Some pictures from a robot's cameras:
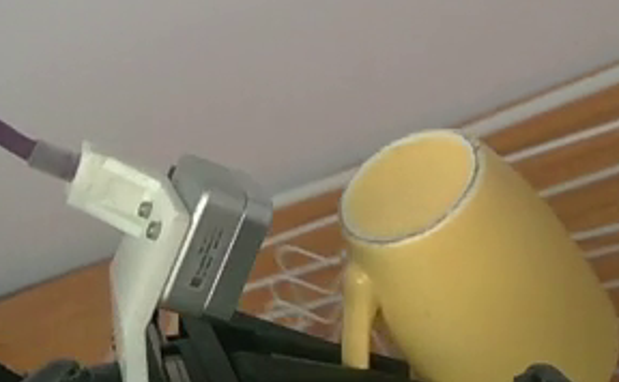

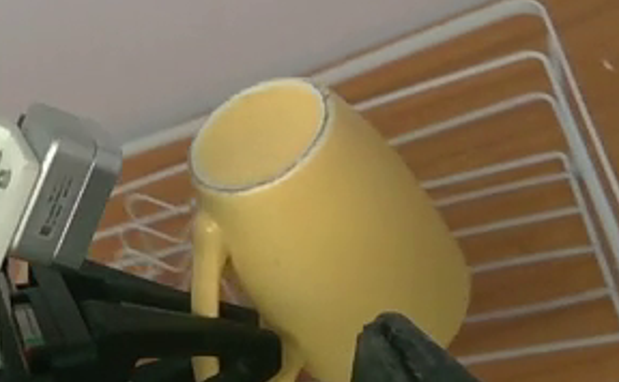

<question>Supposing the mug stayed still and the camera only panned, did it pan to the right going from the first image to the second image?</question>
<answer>Yes.</answer>
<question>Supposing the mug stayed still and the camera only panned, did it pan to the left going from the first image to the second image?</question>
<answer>No.</answer>
